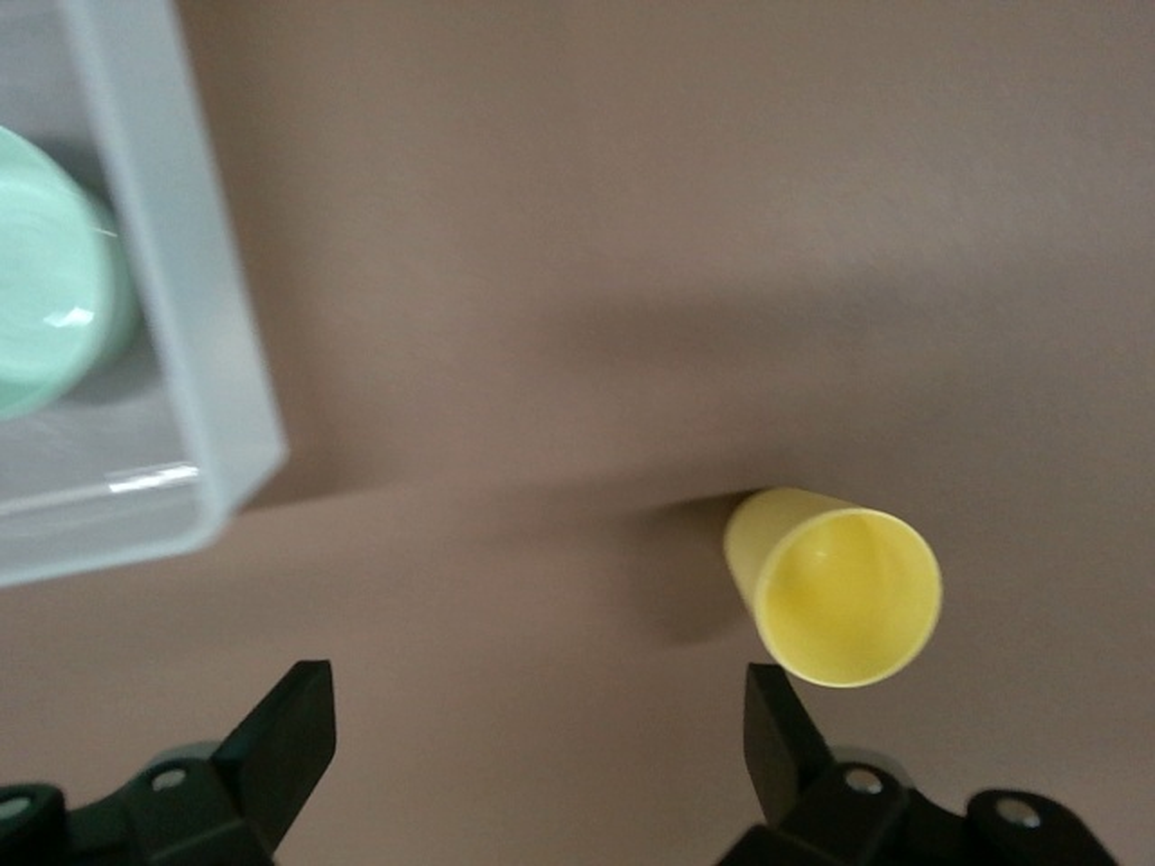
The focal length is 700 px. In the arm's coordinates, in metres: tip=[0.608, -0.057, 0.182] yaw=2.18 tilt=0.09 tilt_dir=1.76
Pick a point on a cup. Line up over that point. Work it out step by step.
Cup: at (840, 585)
Going straight down, the gripper lands at: (533, 521)
Error right in the picture ≈ 0.146 m
Error up in the picture ≈ -0.031 m
Picture right, in the arm's axes = (cos(yaw), sin(yaw)) = (cos(2.18), sin(2.18)) = (-0.572, 0.820)
Picture up, in the arm's axes = (-sin(yaw), cos(yaw)) = (-0.820, -0.572)
Move = error right · picture right + error up · picture up = 0.146 · (-0.572, 0.820) + (-0.031) · (-0.820, -0.572) = (-0.058, 0.137) m
Goal = tip + move = (0.608, -0.057) + (-0.058, 0.137) = (0.550, 0.080) m
Distance to move = √((-0.058)² + 0.137²) = 0.149 m
Lined up before the move (within 0.02 m)? 0.149 ≥ 0.02, so no
